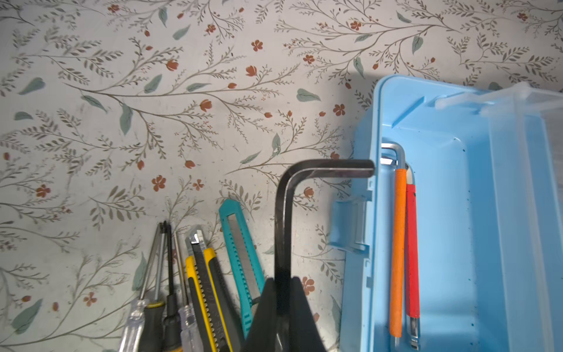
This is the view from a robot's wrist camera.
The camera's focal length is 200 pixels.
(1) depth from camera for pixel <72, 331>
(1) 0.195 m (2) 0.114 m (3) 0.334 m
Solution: (1)
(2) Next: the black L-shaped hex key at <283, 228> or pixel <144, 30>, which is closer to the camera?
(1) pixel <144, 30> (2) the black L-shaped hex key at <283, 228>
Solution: (2)
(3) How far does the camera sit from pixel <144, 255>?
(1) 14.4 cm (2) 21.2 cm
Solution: (2)
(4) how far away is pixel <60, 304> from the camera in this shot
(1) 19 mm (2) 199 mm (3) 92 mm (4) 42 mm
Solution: (2)
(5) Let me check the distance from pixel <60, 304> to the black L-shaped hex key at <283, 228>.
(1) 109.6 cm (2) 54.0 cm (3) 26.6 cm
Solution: (3)
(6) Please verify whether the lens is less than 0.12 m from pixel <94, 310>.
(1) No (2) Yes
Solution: (1)
